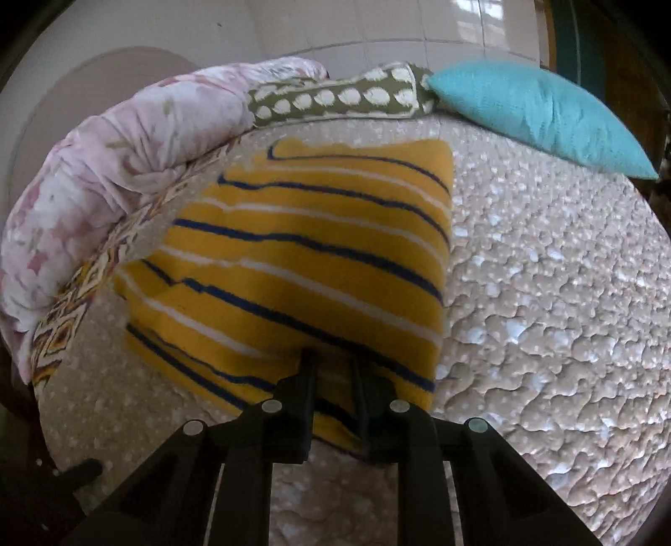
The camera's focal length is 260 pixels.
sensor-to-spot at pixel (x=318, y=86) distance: 0.389 meters
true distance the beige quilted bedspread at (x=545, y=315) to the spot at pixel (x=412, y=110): 0.396 meters
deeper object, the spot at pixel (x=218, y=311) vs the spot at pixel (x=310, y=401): the spot at pixel (x=218, y=311)
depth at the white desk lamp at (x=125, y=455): not found
